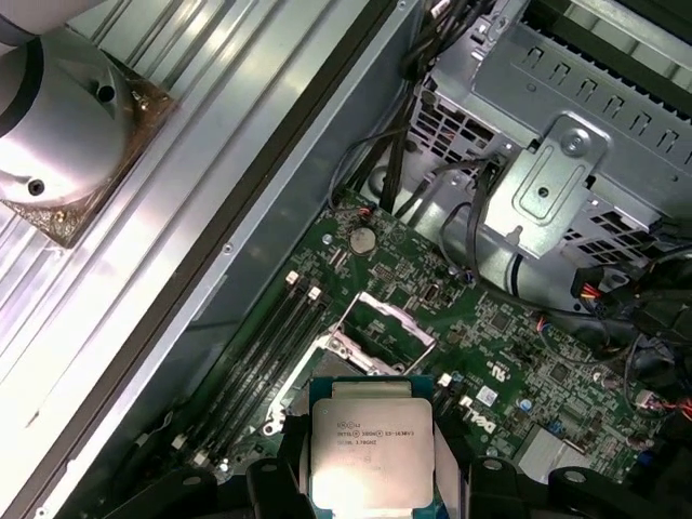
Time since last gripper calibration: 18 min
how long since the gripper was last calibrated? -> 18 min
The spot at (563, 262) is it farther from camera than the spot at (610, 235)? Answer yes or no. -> yes
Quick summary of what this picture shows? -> A wrist or gripper camera looks down into an open computer chassis with a motherboard, loose cables and an open CPU socket, while a processor is held at the bottom of the frame.
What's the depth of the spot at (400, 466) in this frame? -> 14.6 cm
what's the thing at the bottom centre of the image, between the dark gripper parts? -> an Intel CPU
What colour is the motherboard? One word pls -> Green
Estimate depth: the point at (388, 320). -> 33.1 cm
